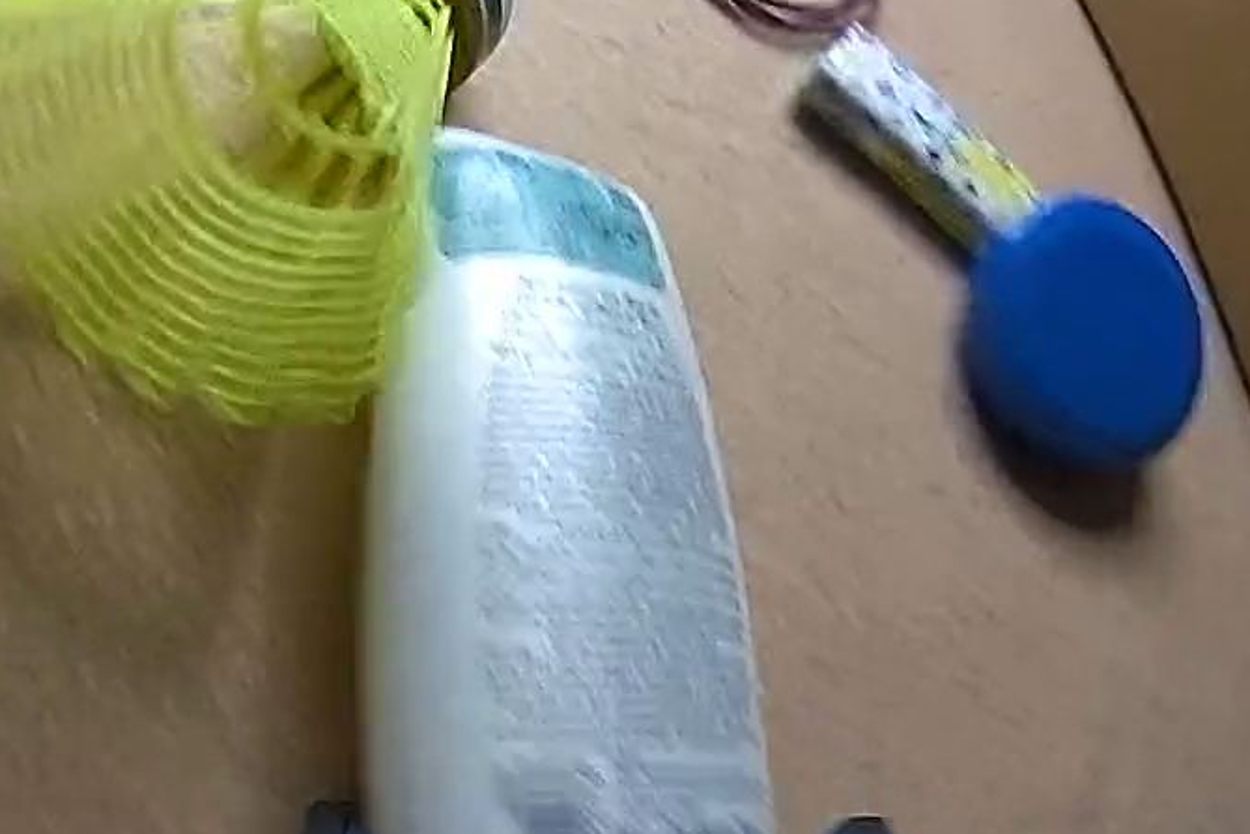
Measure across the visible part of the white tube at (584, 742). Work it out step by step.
Physical span ≈ 4.3 cm
Edges: (363, 764), (763, 726)
Span in the image = √((763 − 363)² + (764 − 726)²) = 402 px
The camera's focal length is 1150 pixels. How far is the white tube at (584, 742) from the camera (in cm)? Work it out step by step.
Distance from the camera = focal length × physical span / span in the image = 1150 × 4.3 / 402 = 12.3 cm
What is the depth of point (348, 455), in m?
0.141
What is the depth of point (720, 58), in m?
0.197
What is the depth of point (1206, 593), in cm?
20.7
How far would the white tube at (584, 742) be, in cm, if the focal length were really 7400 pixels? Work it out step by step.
Distance from the camera = focal length × physical span / span in the image = 7400 × 4.3 / 402 = 79.2 cm
